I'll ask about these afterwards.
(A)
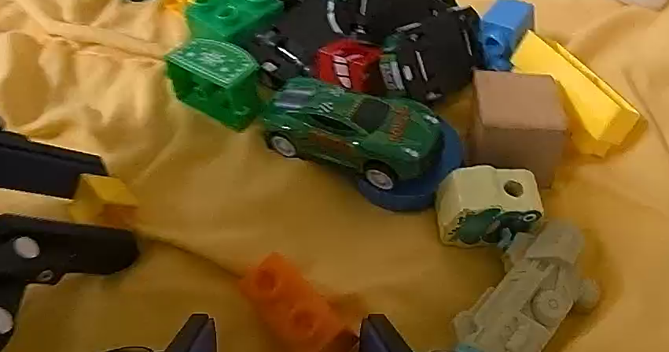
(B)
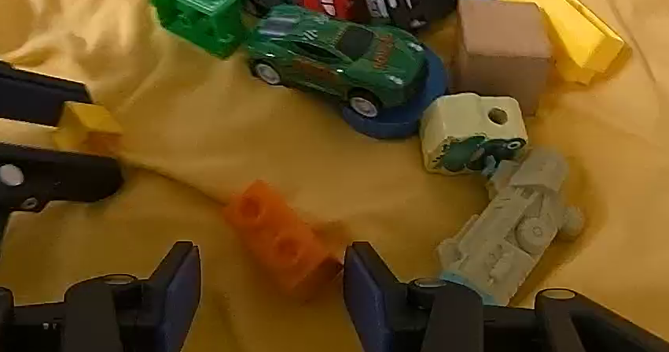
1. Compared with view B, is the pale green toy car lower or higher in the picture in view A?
lower
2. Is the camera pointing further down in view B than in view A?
yes
